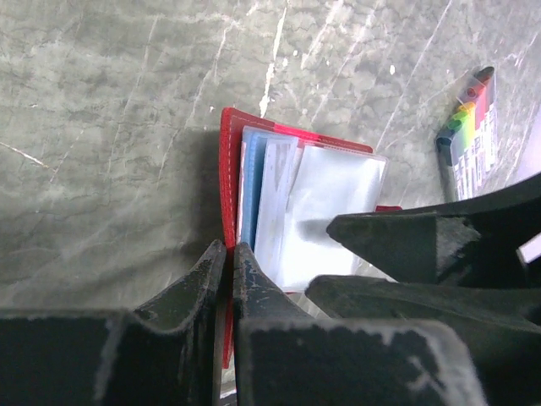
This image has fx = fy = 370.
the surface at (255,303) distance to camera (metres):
0.09
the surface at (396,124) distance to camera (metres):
0.29
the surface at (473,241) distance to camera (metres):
0.19
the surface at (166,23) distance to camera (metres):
0.14
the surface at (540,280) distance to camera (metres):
0.17
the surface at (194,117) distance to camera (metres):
0.16
